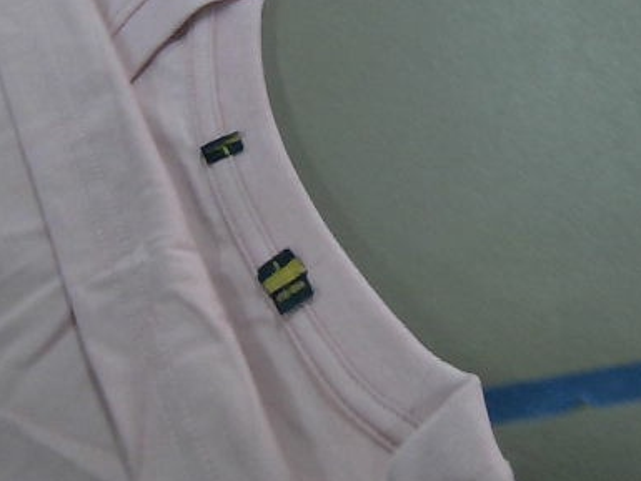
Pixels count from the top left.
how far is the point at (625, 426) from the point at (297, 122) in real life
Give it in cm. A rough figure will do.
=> It's about 13 cm.
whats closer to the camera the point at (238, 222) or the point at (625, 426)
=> Going with the point at (625, 426).
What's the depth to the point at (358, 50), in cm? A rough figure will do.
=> That's 25 cm.
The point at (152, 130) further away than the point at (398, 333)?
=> Yes
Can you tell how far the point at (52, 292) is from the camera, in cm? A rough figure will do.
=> That's 23 cm.
